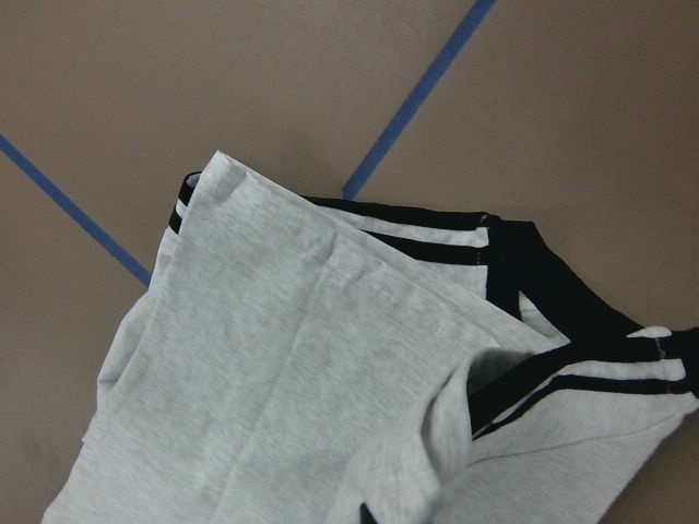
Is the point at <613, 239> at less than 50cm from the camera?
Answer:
Yes.
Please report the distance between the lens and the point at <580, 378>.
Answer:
About 26.8cm.
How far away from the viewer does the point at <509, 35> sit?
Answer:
About 29.2cm.
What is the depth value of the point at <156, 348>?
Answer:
About 35.1cm.
